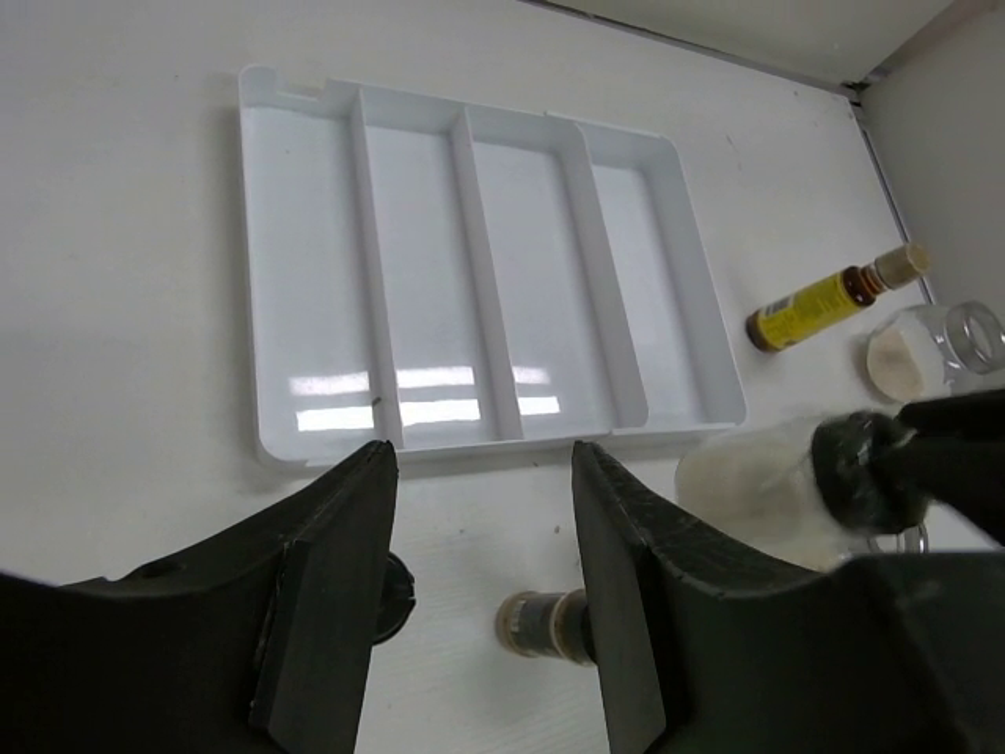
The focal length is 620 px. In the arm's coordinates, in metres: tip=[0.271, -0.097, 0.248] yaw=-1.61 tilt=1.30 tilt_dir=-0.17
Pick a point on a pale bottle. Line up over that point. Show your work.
Pale bottle: at (754, 479)
Spot straight below the gripper: (322, 558)
Offset right in the picture: about 0.188 m
Offset up in the picture: about 0.031 m
Picture right, in the arm's axes = (cos(yaw), sin(yaw)) = (cos(-1.61), sin(-1.61)) = (-0.039, -0.999)
Picture up, in the arm's axes = (-sin(yaw), cos(yaw)) = (0.999, -0.039)
Move = offset right * picture right + offset up * picture up = 0.188 * (-0.039, -0.999) + 0.031 * (0.999, -0.039) = (0.024, -0.189) m
New position = tip + move = (0.271, -0.097) + (0.024, -0.189) = (0.295, -0.286) m
Distance to move = sqrt(0.024^2 + (-0.189)^2) = 0.191 m
Lined up before the move (within 0.02 m)? 0.191 >= 0.02, so no
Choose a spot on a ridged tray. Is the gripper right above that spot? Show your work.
Ridged tray: at (412, 267)
Spot straight below the gripper: (322, 558)
Offset right in the picture: about 0.040 m
Offset up in the picture: about 0.201 m
Picture right, in the arm's axes = (cos(yaw), sin(yaw)) = (cos(-1.61), sin(-1.61)) = (-0.039, -0.999)
Picture up, in the arm's axes = (-sin(yaw), cos(yaw)) = (0.999, -0.039)
Move = offset right * picture right + offset up * picture up = 0.040 * (-0.039, -0.999) + 0.201 * (0.999, -0.039) = (0.199, -0.048) m
New position = tip + move = (0.271, -0.097) + (0.199, -0.048) = (0.470, -0.145) m
Distance to move = sqrt(0.199^2 + (-0.048)^2) = 0.205 m
Lined up (within 0.02 m)? 0.205 >= 0.02, so no
